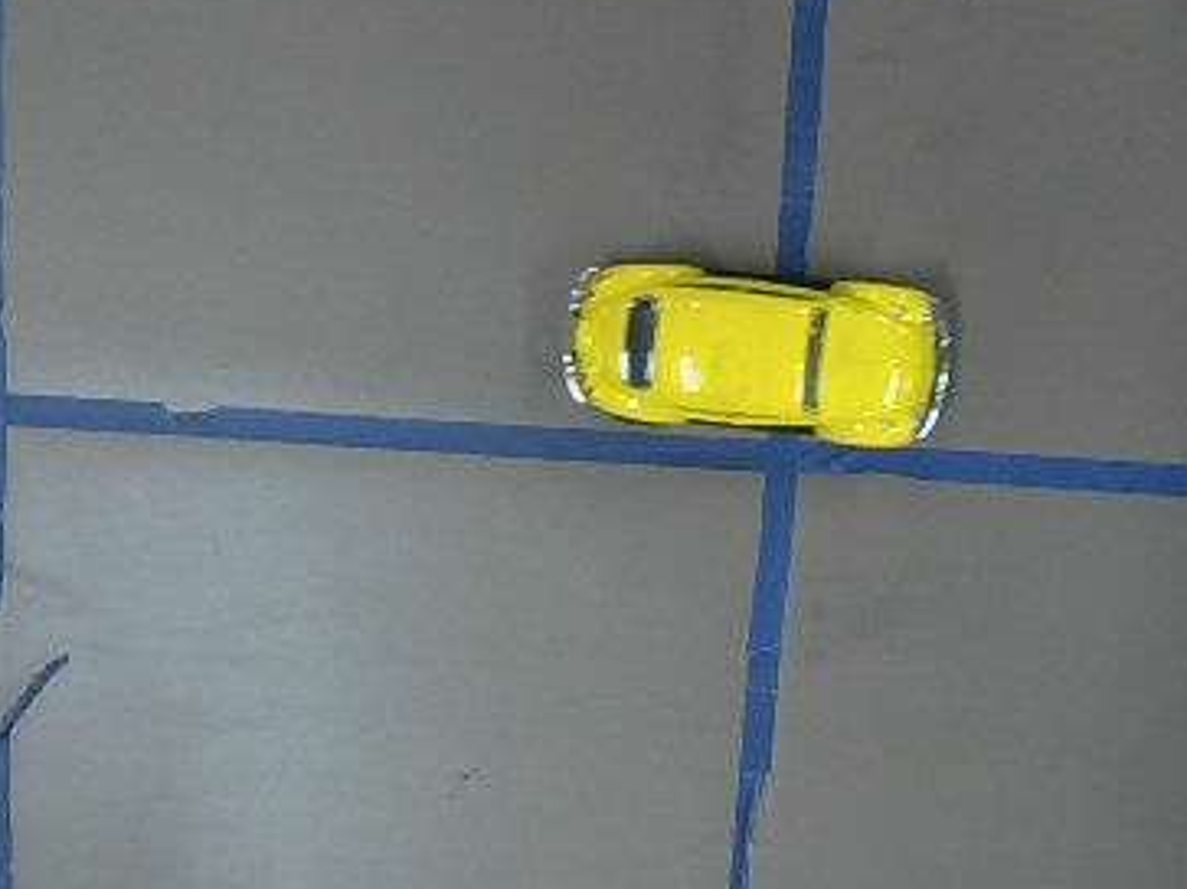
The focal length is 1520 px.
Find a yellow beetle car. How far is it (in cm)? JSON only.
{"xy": [678, 344], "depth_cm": 44.6}
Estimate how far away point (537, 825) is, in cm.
49.4
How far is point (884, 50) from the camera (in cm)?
44.8
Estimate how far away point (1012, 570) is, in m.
0.48
